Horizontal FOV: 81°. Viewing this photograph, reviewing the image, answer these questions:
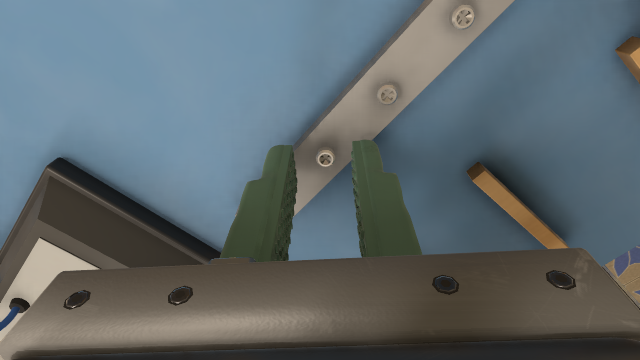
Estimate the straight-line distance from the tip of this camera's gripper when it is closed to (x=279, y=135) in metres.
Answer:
0.03

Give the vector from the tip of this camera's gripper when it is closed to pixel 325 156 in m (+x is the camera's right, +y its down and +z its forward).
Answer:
(0.001, -0.003, 0.012)

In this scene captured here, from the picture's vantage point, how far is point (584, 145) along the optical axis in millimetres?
185

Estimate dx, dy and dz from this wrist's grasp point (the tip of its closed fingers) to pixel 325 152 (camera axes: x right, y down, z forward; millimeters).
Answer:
(1, -5, 7)

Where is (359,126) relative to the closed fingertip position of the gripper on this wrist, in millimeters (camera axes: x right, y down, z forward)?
(16, -17, 7)

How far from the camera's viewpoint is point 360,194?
0.12m

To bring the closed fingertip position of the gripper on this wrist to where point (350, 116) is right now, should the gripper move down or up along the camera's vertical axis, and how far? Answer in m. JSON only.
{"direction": "up", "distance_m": 0.021}

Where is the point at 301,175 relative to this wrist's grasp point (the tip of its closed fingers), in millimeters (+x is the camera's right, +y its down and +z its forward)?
(-11, 5, 21)

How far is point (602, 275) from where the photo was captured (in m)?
0.07

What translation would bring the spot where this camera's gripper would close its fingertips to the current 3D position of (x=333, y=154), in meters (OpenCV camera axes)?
(0.005, -0.004, 0.009)

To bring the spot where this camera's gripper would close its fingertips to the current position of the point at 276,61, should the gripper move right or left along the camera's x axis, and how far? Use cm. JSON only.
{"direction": "left", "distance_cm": 2.1}

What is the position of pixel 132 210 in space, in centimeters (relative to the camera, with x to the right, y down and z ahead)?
(-10.1, 1.6, 20.1)

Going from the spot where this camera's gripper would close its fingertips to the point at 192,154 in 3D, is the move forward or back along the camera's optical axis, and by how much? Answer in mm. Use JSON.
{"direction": "forward", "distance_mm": 28}

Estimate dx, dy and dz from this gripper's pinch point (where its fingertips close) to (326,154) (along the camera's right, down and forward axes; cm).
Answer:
(0.1, -0.4, 0.8)

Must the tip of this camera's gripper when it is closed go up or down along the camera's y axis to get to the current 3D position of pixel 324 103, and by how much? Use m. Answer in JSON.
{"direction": "up", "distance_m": 0.029}

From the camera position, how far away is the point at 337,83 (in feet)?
0.56

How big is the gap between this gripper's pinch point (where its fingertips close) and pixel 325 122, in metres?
0.02
